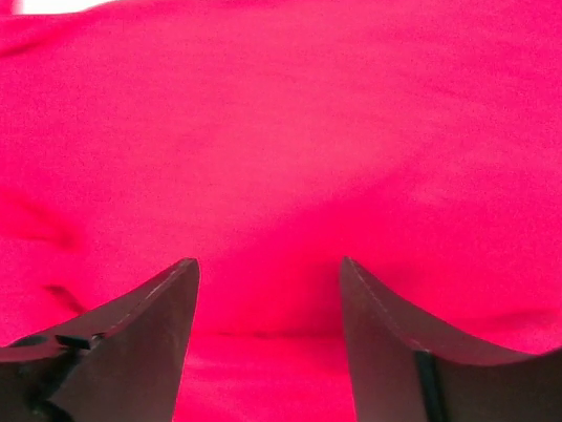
estimated depth of the point at <317, 100>: 26.5 cm
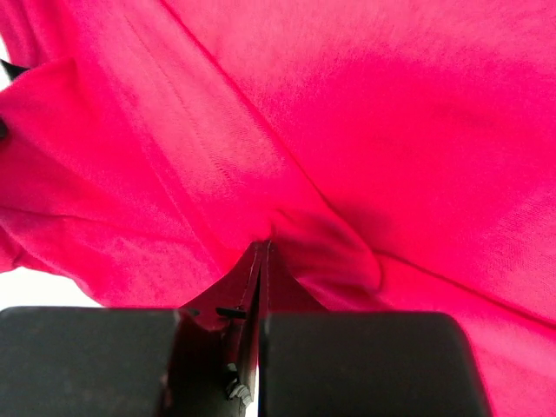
estimated depth of the point at <108, 17>: 15.0 cm
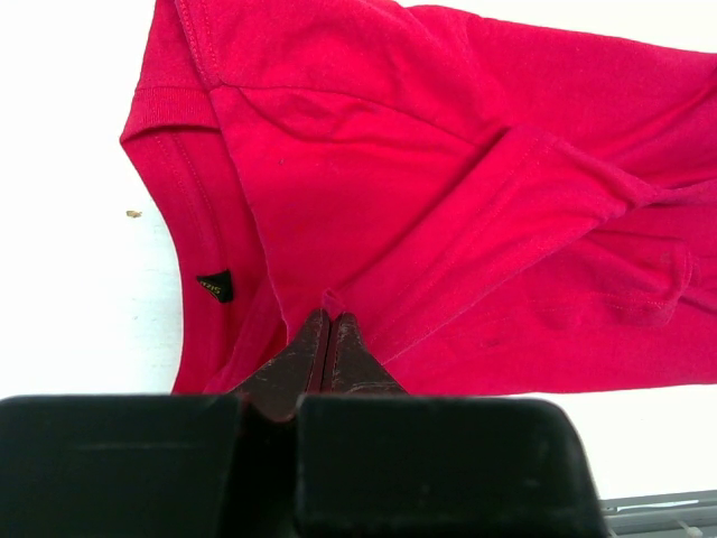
estimated depth of the point at <509, 463>: 3.1 cm
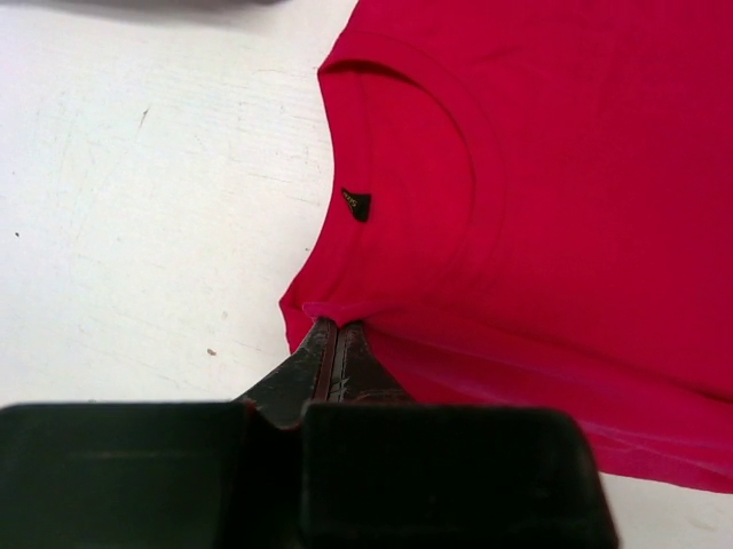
estimated depth of the point at <33, 387>: 36.3 cm
